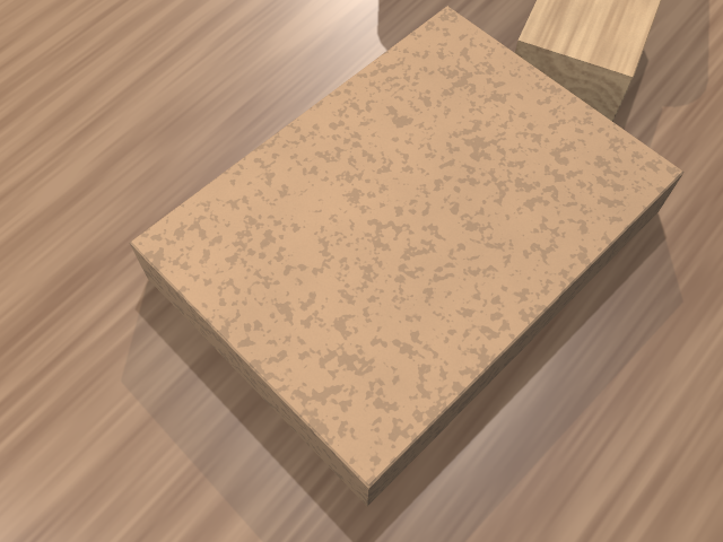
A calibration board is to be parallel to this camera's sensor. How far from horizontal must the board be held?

28°.

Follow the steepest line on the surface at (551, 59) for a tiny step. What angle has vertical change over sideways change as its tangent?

90°.

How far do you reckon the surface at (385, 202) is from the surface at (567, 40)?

128 mm.

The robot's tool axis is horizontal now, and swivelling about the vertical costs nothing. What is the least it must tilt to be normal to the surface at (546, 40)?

90°.

